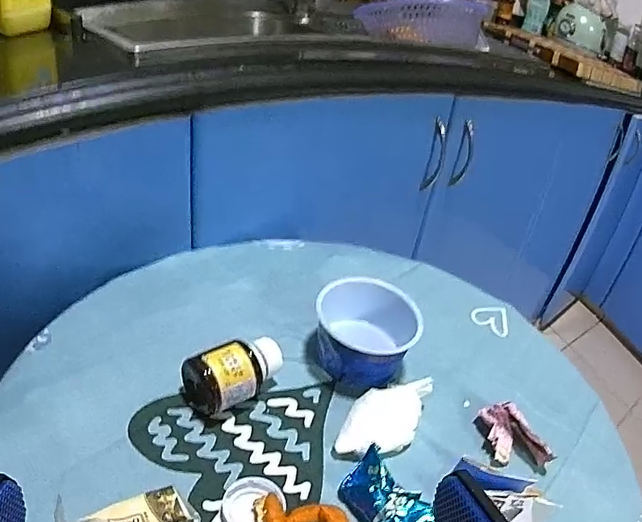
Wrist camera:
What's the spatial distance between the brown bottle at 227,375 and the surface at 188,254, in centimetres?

~21cm

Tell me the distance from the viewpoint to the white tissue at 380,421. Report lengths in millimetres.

~340mm

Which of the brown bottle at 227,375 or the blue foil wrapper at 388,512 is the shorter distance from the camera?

the blue foil wrapper

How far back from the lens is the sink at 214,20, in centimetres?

~82cm

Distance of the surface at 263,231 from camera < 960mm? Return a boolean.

true

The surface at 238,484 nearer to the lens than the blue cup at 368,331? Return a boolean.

true

